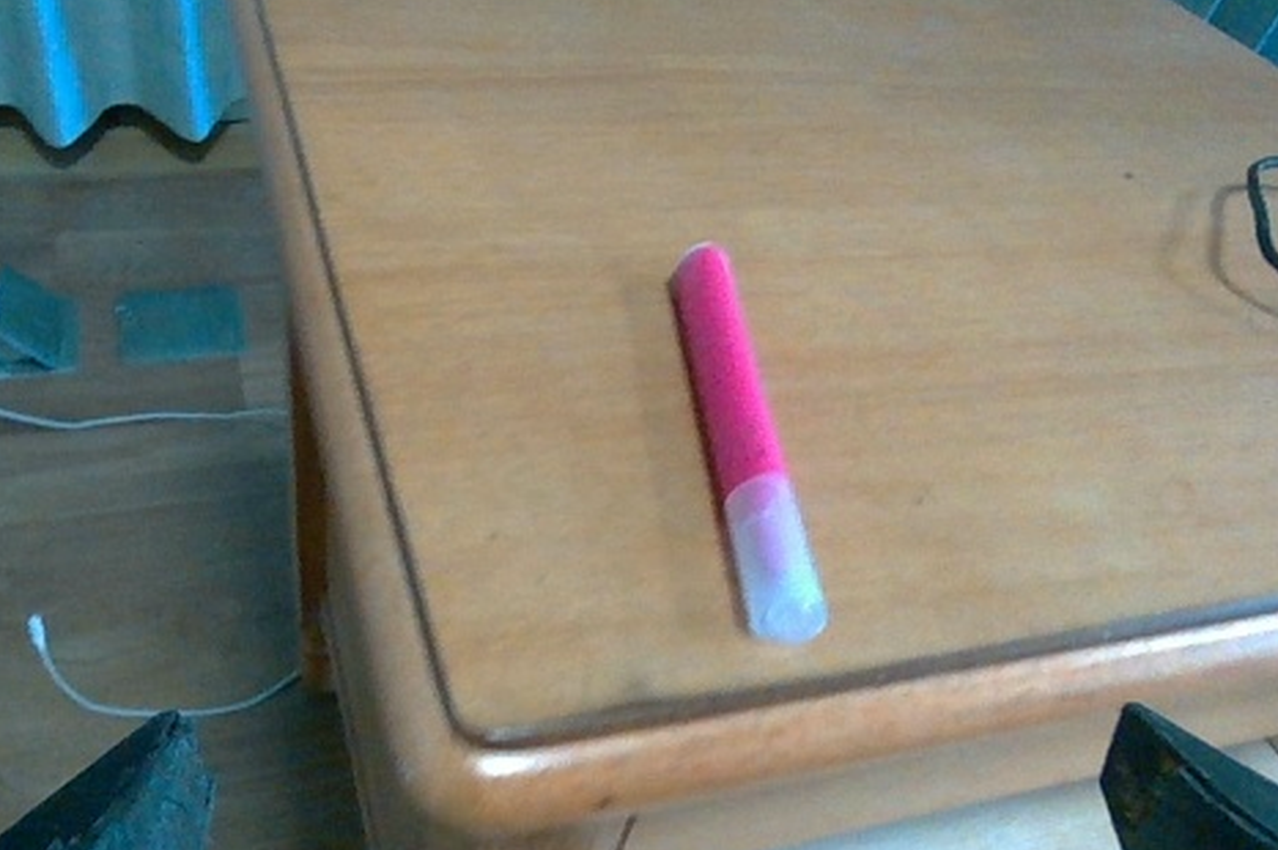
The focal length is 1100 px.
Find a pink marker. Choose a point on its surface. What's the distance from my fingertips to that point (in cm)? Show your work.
Where the fingertips would meet: pixel (633, 773), depth: about 10.2 cm
Pink marker: pixel (772, 552), depth: about 23.9 cm
Forward = object depth - fingertip depth = 23.9 - 10.2 = 13.7 cm
Right of the fingertips: about 4.2 cm
Down from the fingertips: about -1.9 cm
Straight-line distance = sqrt(forward^2 + right^2 + down^2) = sqrt(13.7^2 + 4.2^2 + (-1.9)^2) = 14.5 cm
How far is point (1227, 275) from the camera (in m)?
0.387
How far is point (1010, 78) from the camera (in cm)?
50.4
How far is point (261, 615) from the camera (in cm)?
90.0
